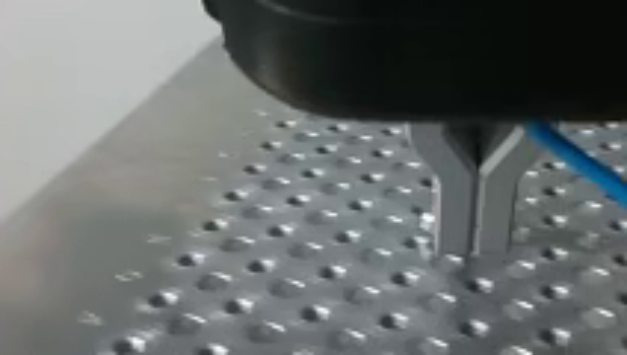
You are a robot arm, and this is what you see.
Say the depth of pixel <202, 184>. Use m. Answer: Around 0.298 m.
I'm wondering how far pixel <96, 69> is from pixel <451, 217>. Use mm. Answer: Around 1178 mm.
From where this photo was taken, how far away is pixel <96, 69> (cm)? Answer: Around 135.1 cm.
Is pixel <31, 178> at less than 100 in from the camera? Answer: Yes.
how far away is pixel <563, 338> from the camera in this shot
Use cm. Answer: Around 21.8 cm.
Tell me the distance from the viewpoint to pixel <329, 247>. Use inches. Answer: Around 10.2 in.
